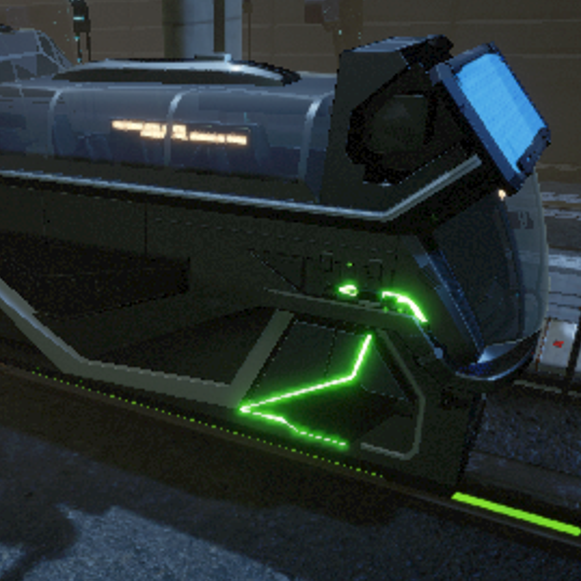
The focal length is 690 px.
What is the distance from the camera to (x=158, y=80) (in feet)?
29.0

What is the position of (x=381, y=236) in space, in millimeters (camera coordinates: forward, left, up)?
(7369, -841, 511)

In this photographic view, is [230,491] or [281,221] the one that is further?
[230,491]

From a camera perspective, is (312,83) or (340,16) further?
(312,83)

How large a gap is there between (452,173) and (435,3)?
59.9 feet

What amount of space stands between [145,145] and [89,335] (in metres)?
2.91

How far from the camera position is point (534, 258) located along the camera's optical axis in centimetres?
1580

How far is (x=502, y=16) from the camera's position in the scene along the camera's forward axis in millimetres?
22961

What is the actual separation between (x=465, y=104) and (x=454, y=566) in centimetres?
544

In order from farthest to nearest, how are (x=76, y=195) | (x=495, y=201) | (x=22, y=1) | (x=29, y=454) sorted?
(x=22, y=1) > (x=29, y=454) > (x=76, y=195) > (x=495, y=201)

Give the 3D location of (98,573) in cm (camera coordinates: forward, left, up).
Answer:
(806, 241, -354)

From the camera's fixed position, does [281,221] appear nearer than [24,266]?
Yes

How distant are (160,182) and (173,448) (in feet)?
14.7

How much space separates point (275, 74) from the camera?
839 centimetres

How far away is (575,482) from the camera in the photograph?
9.28m

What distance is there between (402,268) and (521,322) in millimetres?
1400

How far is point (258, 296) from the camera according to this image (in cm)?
809

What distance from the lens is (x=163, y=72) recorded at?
881cm

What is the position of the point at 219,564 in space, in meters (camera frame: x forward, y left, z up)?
(8.39, 0.92, -3.46)

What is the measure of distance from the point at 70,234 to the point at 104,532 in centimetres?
401

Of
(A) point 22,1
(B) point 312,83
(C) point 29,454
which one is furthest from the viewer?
(A) point 22,1

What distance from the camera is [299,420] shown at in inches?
356

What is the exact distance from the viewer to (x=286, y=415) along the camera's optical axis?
29.8ft
